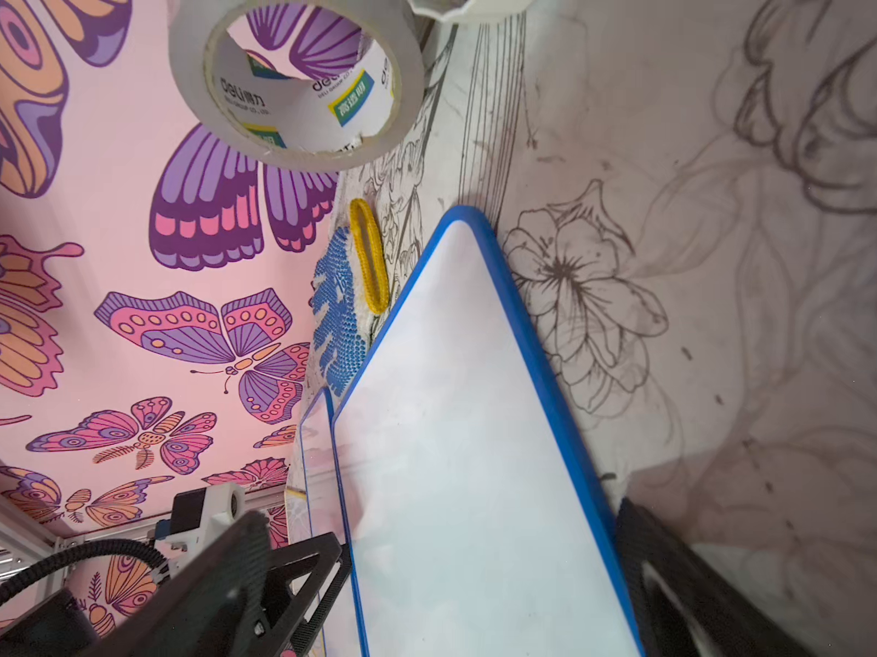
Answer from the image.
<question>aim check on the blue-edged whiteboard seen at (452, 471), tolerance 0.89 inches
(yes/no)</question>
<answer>No.</answer>
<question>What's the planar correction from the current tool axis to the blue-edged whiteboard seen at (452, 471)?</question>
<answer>0.4 centimeters to the right / 4.8 centimeters down.</answer>
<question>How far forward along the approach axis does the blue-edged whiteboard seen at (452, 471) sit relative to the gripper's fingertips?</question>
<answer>Roughly 6.4 centimeters.</answer>
